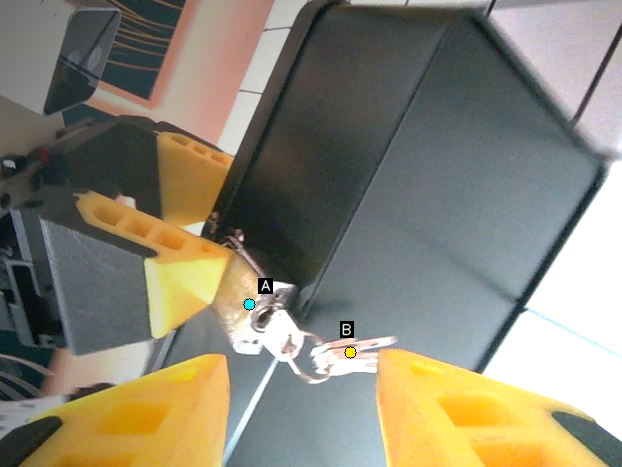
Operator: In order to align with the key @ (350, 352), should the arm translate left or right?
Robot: Hmm, right.
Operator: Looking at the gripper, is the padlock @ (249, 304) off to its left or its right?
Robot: Hmm, left.
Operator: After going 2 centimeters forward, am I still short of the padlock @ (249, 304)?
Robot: yes
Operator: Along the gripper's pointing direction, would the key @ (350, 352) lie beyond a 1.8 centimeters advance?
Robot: yes
